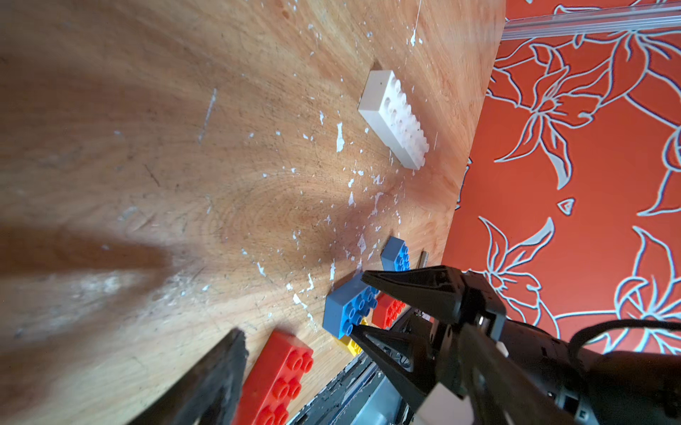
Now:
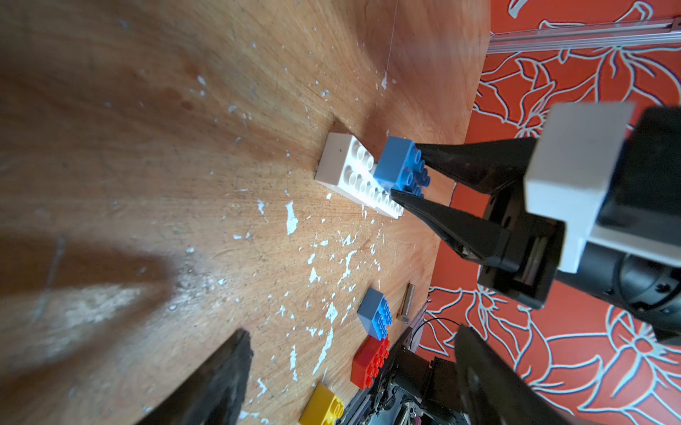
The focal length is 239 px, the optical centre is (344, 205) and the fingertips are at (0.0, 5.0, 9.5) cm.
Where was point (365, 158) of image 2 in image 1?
[400, 94]
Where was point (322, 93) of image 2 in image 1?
[367, 33]
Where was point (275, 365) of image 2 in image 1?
[320, 268]
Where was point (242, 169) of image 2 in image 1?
[312, 80]
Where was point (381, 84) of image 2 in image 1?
[410, 40]
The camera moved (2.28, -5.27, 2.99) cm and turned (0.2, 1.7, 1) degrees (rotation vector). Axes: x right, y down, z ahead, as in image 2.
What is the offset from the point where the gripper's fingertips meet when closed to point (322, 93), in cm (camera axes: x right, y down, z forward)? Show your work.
Match in image 1: (367, 33)
Lens distortion: small, but non-square pixels can throw off triangulation
Depth by eye ~ 14.3 cm
Right of the camera ~ -1.3 cm
Down from the camera ~ -6.3 cm
Offset = (right, down, depth) - fingertips = (-1.3, -6.3, 14.3) - (0.0, 5.0, 9.5) = (-1.3, -11.3, 4.8) cm
Between the fingers? no
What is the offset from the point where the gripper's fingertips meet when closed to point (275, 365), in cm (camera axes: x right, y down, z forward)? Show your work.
Match in image 1: (320, 268)
Lens distortion: small
Without the rotation = (320, 268) rotated by (-0.2, -1.7, -1) degrees = (314, 270)
Parallax in y = 270 - 365 = -95 px
Pixels from centre = 270 - 205 = 65 px
Depth = (focal length * move down - pixels from centre * move ahead) / parallax = (239 * (-5.27) - 65 * 2.99) / (-95) = (-1259.53 - 194.35) / (-95) = -1453.88 / (-95) = 15.3 cm
Right of the camera ~ -4.4 cm
Down from the camera ~ 9.6 cm
Offset = (right, down, depth) - fingertips = (-4.4, 9.6, 15.3) - (0.0, 5.0, 9.5) = (-4.4, 4.6, 5.8) cm
Between the fingers? no
